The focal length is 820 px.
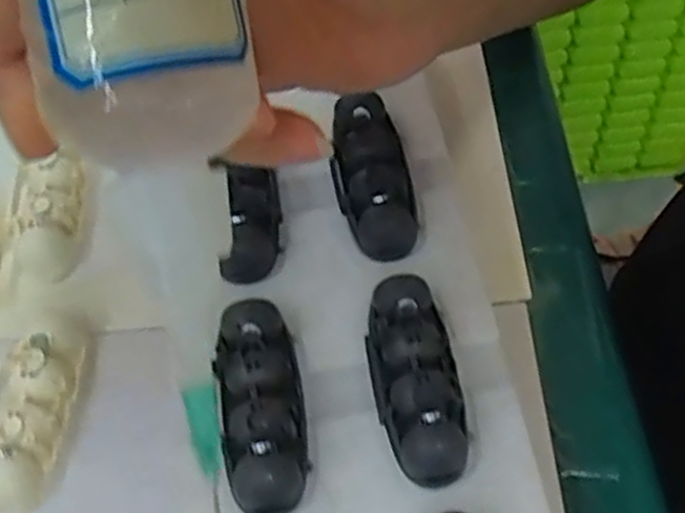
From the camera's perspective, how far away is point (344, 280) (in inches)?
10.23

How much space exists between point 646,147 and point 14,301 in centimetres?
118.0

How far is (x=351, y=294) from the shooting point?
25.8 cm

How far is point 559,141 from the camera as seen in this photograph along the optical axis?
1.098ft

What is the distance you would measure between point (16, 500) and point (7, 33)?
0.151 m

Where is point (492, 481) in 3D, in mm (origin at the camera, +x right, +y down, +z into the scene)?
(42, 62, 222)

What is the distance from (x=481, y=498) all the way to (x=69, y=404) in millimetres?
129

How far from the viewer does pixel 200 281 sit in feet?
0.477

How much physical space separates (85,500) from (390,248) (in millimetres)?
118

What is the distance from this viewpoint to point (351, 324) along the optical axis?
0.255 meters

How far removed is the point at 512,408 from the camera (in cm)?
23.3

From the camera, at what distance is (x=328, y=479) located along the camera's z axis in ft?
0.746

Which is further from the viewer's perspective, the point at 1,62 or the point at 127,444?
the point at 127,444

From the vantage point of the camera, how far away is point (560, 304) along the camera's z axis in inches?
10.81

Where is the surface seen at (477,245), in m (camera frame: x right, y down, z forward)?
(0.047, -0.004, 0.276)

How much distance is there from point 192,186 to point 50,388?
5.59 inches

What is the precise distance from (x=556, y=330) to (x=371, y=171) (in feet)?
0.267

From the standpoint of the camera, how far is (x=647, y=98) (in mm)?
1204

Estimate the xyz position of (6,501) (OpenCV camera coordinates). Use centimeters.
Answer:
(-9.5, 7.1, 24.2)
